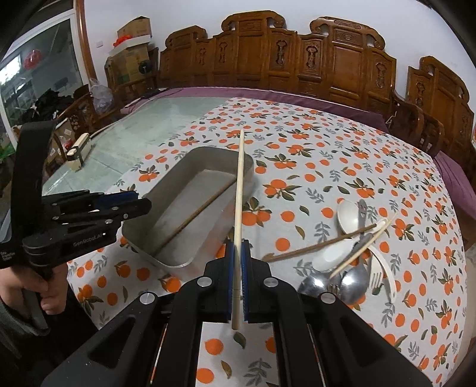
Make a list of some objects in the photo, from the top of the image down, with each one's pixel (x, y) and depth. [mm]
- clear plastic bag: [103, 96]; 1255 mm
- metal tray: [203, 171]; 353 mm
- white plastic spoon: [347, 211]; 238 mm
- white plastic spoon: [327, 258]; 205 mm
- white plastic fork: [376, 273]; 175 mm
- metal spoon: [317, 282]; 197 mm
- metal spoon: [354, 283]; 174 mm

